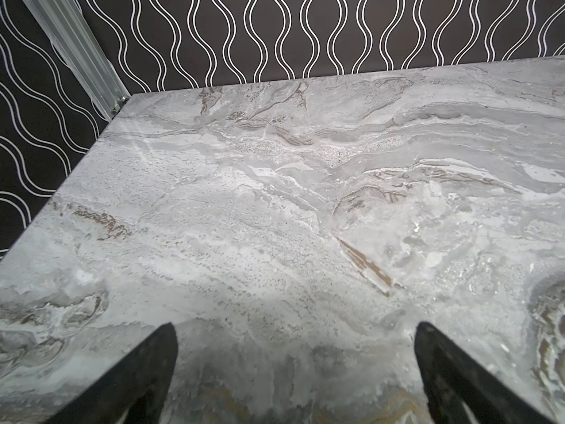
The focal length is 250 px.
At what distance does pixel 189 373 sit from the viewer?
147mm

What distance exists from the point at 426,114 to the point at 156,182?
307 millimetres

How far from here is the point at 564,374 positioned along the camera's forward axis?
4.78 inches

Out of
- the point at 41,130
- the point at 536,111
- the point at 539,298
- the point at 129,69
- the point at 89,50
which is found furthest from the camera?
the point at 129,69

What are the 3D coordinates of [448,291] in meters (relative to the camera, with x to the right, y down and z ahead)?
(0.108, 0.048, 0.154)

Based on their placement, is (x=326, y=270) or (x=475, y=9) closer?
(x=326, y=270)

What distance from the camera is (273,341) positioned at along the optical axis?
0.151 metres

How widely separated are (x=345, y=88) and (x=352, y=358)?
309 mm

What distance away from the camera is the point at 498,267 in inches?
6.24

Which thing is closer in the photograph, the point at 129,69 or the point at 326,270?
the point at 326,270

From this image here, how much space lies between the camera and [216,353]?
0.498ft

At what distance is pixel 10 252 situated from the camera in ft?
0.722

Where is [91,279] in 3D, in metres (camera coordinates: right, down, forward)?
(-0.141, 0.046, 0.194)

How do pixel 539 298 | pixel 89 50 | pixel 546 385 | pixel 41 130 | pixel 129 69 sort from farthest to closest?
pixel 129 69, pixel 89 50, pixel 41 130, pixel 539 298, pixel 546 385

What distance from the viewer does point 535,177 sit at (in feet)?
0.656

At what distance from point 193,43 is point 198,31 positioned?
0.055 ft

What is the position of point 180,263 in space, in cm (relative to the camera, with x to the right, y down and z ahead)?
(-7.6, 3.6, 19.3)

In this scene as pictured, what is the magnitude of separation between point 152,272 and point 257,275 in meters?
0.079

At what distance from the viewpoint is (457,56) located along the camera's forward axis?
37.2cm

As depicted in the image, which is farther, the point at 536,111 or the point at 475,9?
the point at 475,9

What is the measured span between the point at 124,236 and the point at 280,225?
131 millimetres

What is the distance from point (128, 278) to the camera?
0.191 meters
